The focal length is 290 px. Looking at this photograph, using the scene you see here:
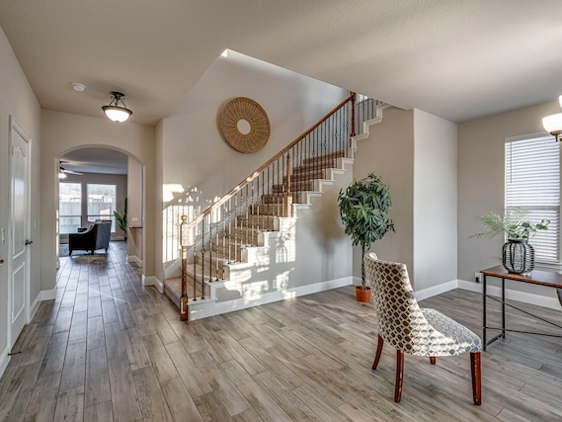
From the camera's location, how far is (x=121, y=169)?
11.0 meters

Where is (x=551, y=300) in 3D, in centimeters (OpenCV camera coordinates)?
(367, 122, 395)

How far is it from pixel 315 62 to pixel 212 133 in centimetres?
265

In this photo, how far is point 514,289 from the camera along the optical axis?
431cm

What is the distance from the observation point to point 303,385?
224 centimetres

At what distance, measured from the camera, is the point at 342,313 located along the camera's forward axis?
12.3ft

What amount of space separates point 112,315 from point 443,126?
18.3ft

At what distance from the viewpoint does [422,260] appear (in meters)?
4.33

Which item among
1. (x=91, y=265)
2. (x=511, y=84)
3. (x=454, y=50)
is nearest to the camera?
(x=454, y=50)

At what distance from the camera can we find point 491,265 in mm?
4518

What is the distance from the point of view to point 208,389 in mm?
2183

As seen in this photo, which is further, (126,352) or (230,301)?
(230,301)

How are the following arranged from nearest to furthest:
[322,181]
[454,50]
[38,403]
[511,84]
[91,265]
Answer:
1. [38,403]
2. [454,50]
3. [511,84]
4. [322,181]
5. [91,265]

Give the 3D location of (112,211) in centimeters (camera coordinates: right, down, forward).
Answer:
(-732, 4, 1236)

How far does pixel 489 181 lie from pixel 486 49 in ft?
8.32

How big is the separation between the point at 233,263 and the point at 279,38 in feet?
8.89

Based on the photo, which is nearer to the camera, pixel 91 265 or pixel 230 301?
pixel 230 301

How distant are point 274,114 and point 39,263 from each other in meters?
4.64

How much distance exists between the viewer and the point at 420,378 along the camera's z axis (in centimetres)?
236

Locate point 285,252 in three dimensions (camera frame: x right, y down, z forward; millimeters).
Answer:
(71, 622, 4314)

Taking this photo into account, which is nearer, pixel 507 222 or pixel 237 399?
pixel 237 399

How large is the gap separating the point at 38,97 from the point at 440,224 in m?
6.06

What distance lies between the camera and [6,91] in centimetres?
256
